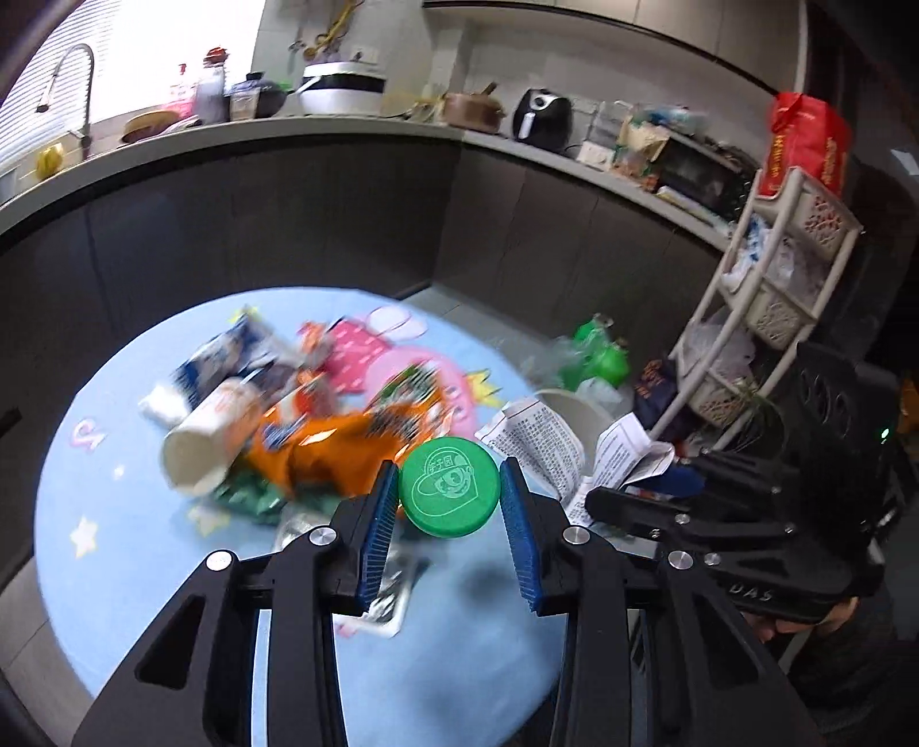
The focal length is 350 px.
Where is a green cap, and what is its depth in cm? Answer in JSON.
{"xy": [448, 481], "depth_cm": 12.0}
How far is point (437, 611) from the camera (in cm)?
20.6
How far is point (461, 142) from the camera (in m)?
1.24
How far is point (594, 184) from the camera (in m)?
1.07
